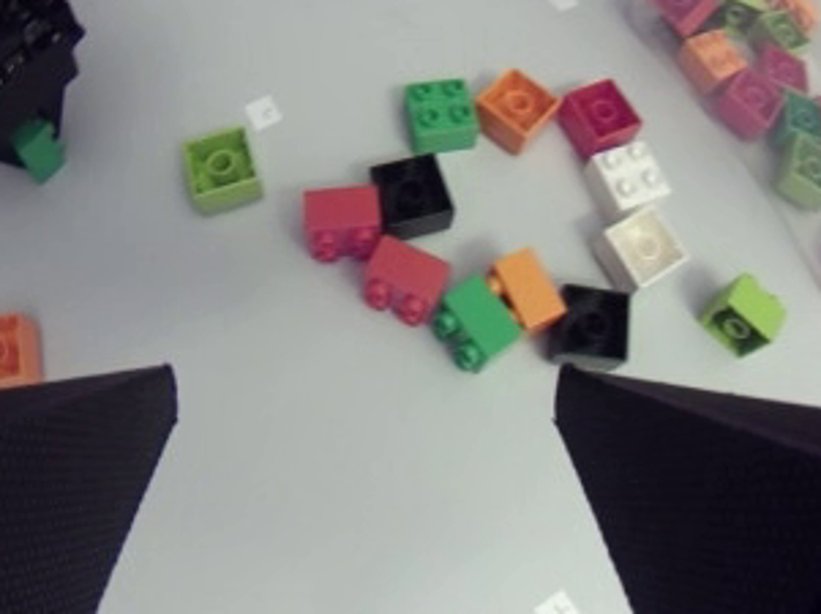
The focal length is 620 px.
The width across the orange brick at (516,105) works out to 3.5 centimeters.
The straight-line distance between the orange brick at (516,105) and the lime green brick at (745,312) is 15.3 centimeters.
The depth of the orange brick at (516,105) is 30.9 centimeters.
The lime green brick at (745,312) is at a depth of 24.2 centimeters.
